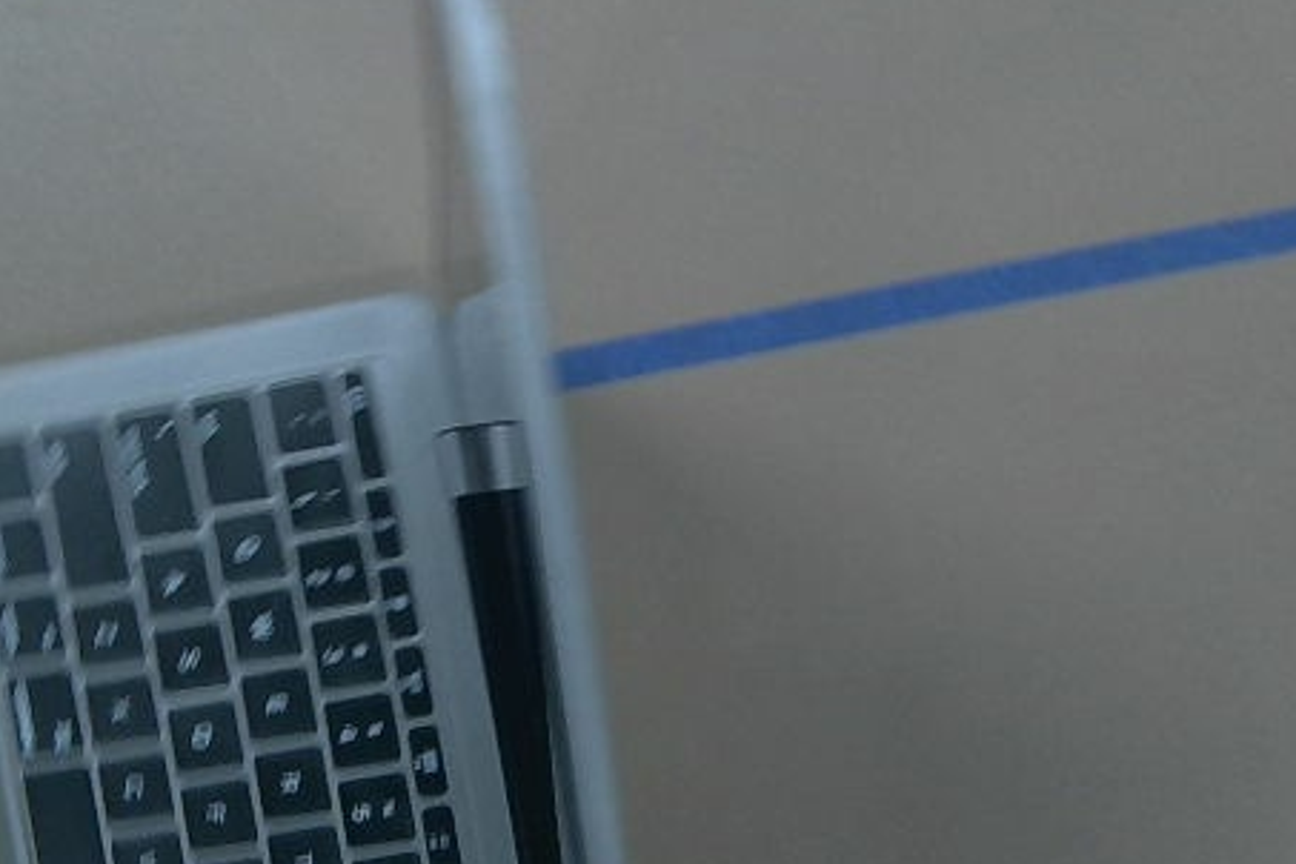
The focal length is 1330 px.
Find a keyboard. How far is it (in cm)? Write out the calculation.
Location: (207, 613)
Edge pixels: (35, 849), (447, 777)
Size in the image = sqrt((447 - 35)**2 + (849 - 777)**2) = 418 px
Physical size ~ 9.8 cm
Depth = focal length * physical size / size in the image = 1330 * 9.8 / 418 = 31.2 cm
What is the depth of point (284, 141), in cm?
32.3
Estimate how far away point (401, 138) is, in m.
0.321
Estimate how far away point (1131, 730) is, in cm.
31.1
